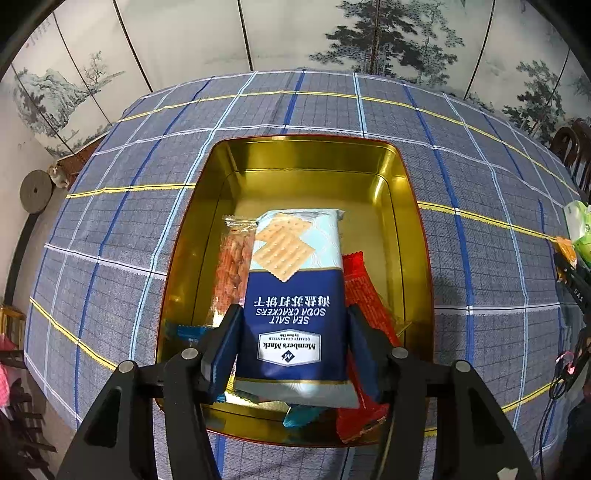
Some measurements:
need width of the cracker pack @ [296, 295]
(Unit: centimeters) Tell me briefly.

The real width of the cracker pack @ [296, 295] is roughly 4.7 cm.

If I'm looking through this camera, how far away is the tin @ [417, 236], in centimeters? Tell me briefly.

The tin @ [417, 236] has a depth from the camera of 14.9 cm.

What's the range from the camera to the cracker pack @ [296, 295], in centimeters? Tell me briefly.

From where the picture was taken, the cracker pack @ [296, 295] is about 10.4 cm away.

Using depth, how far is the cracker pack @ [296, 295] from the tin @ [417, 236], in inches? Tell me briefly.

The cracker pack @ [296, 295] and the tin @ [417, 236] sit about 4.1 in from each other.

